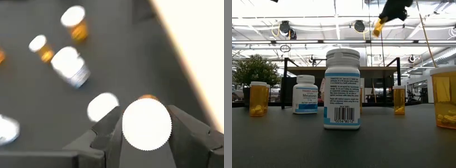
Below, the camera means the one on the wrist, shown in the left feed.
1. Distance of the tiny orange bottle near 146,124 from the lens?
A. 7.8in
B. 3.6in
B.
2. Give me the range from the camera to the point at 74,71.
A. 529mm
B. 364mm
B.
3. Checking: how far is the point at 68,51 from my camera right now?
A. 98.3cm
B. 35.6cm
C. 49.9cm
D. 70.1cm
B.
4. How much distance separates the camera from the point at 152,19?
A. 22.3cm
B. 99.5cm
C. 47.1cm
C.
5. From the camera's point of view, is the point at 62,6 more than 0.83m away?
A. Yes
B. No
B.
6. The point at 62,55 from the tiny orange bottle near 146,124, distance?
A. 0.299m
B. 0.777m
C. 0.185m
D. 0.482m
A.
